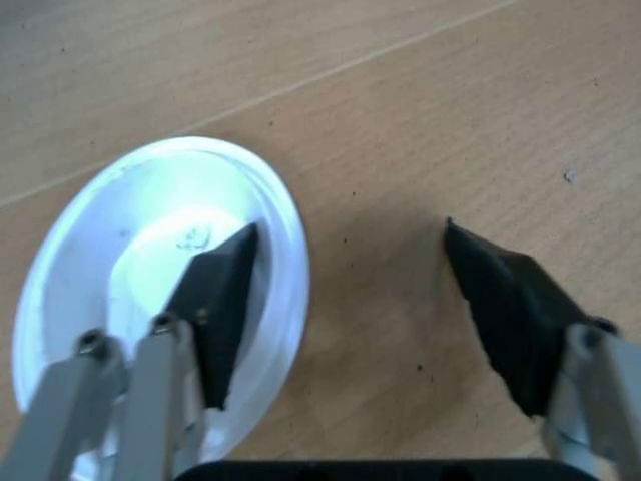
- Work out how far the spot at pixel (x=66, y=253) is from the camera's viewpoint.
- 13.2 centimeters
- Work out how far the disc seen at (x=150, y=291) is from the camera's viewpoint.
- 14.4 centimeters
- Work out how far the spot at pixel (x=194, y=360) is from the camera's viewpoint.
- 8.7 centimeters
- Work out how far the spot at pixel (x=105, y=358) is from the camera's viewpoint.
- 8.5 centimeters
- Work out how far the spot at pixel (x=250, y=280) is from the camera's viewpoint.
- 12.9 centimeters
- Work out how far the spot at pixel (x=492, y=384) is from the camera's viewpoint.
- 12.5 centimeters
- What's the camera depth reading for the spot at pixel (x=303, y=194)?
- 15.8 centimeters
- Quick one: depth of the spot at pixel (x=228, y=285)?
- 10.1 centimeters
